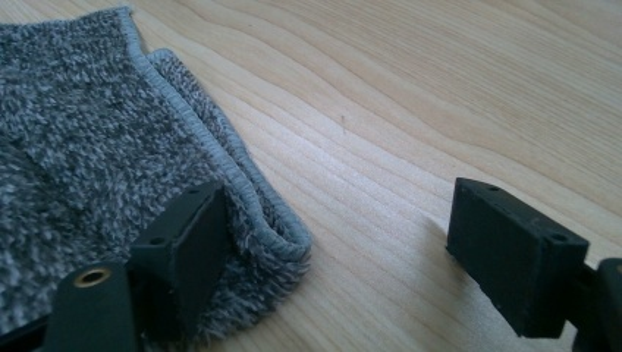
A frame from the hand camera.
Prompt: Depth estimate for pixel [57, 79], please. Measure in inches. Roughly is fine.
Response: Roughly 5 in.

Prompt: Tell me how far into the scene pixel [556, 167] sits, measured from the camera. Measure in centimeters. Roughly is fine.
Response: Around 12 cm.

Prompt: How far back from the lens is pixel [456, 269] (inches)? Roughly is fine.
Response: That's 4 in.

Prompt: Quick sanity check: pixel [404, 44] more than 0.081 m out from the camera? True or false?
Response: true

